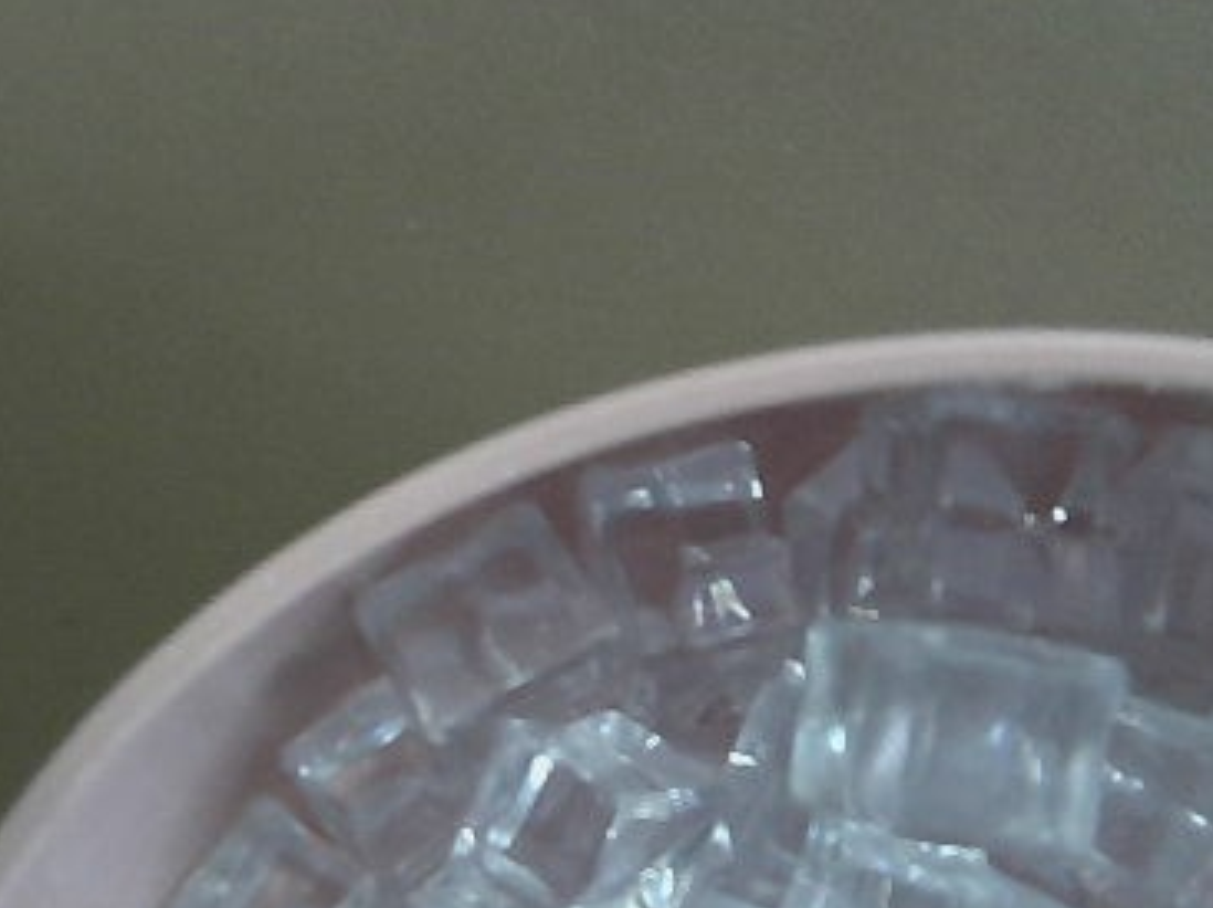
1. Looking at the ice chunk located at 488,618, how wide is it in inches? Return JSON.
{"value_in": 0.9}
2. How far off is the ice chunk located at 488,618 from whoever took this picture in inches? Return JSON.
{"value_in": 6.8}
